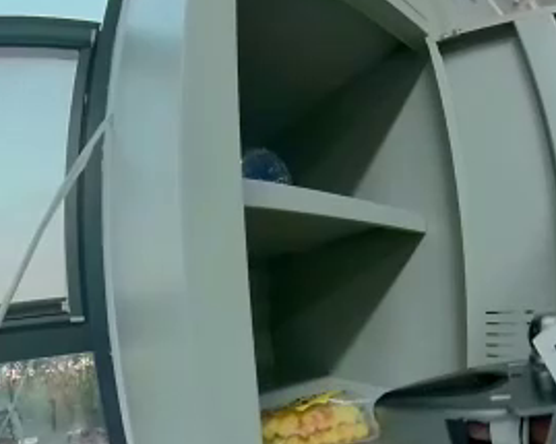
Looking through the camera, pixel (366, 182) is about 42.6 cm away.
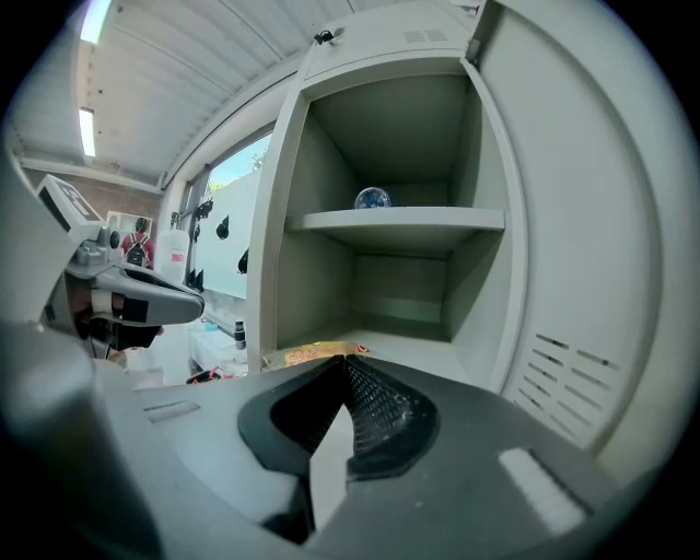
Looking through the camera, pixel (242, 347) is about 115.4 cm away.
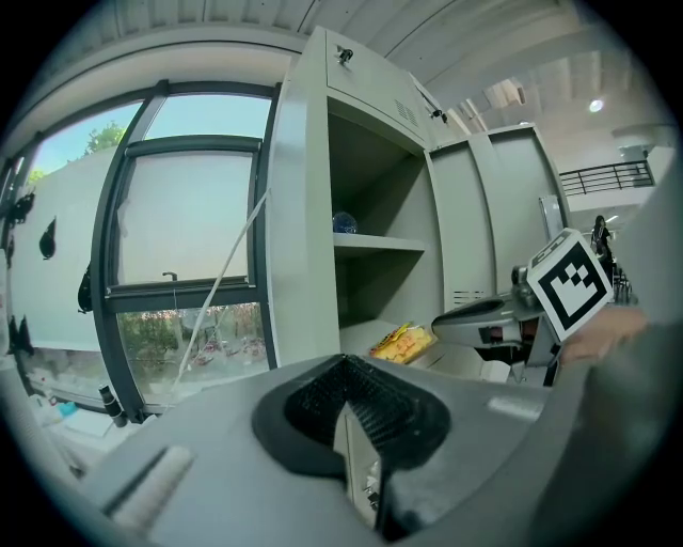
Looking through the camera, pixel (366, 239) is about 25.5 cm away.
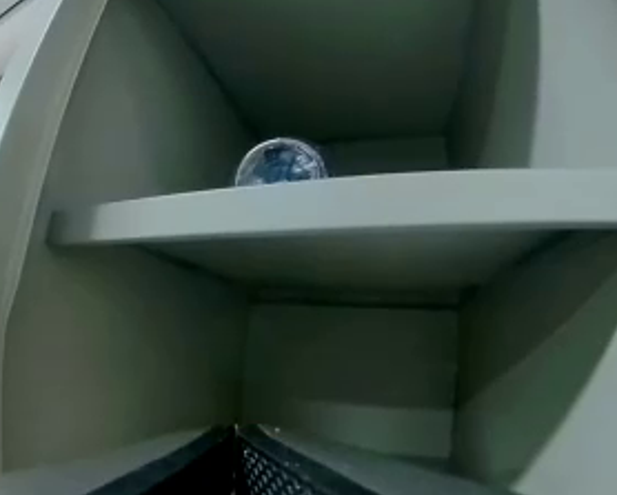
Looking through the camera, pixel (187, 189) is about 30.8 cm away.
